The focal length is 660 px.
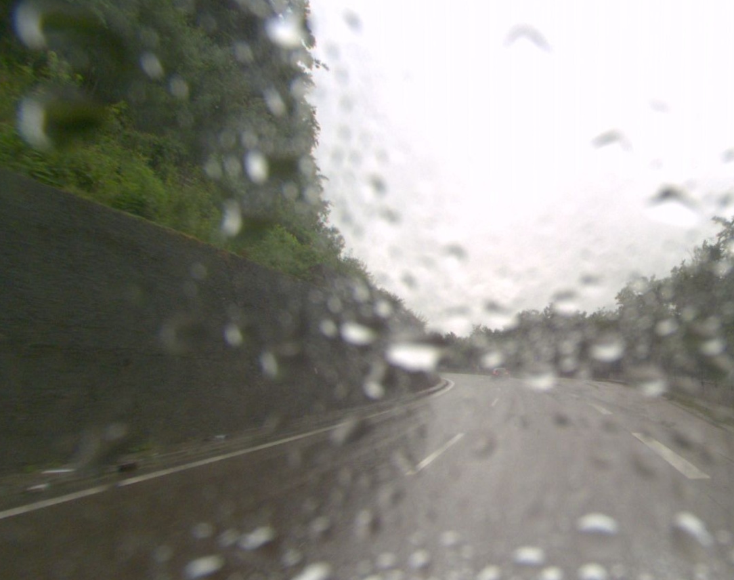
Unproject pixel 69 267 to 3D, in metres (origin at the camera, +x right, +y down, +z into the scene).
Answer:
(-5.00, -0.28, 13.71)

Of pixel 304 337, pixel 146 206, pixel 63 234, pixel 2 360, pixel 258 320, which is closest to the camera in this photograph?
pixel 2 360

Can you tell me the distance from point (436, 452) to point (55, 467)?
566 cm

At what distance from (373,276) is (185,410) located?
86.1 feet

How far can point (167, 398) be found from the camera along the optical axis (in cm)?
1497

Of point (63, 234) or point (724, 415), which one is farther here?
point (724, 415)

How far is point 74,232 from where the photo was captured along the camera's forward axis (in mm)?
14178

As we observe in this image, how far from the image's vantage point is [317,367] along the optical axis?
2427cm

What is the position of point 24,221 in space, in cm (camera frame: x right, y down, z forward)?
(-543, -103, 1319)

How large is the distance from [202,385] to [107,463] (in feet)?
16.4

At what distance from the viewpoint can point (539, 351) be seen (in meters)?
71.0

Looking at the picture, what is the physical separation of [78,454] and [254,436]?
4.76 metres

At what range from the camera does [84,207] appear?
15.0 meters

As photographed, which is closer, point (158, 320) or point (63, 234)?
point (63, 234)

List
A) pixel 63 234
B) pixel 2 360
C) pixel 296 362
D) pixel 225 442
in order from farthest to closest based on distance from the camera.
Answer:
pixel 296 362 → pixel 225 442 → pixel 63 234 → pixel 2 360

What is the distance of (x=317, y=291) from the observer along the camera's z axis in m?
27.6

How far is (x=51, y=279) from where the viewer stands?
13019 mm

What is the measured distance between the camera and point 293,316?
24007mm

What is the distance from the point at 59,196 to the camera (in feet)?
46.5

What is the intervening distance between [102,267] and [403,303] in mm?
37957

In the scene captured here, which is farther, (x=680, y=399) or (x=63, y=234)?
(x=680, y=399)

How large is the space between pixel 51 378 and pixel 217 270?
301 inches

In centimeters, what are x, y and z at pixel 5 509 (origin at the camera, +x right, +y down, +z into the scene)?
(-376, 243, 827)
